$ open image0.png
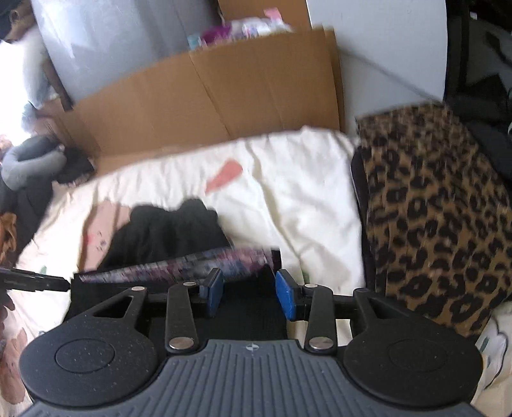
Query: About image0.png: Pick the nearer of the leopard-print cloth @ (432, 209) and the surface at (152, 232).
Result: leopard-print cloth @ (432, 209)
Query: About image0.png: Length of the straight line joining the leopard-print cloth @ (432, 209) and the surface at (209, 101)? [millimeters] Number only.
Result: 408
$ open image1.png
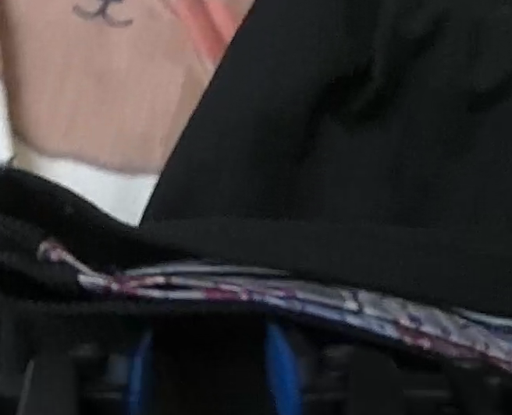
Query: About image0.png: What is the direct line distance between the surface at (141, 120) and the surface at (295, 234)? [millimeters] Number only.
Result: 478
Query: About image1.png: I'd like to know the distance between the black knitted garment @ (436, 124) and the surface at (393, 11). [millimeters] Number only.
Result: 47
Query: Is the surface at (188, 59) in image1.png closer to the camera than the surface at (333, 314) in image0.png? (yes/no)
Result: No
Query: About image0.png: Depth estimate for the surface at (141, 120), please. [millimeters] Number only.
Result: 512
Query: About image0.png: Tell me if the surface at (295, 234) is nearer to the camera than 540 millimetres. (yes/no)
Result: Yes
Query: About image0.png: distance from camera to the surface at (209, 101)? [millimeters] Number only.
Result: 413
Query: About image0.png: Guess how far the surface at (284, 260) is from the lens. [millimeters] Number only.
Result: 269
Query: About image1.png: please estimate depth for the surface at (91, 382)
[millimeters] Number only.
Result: 90
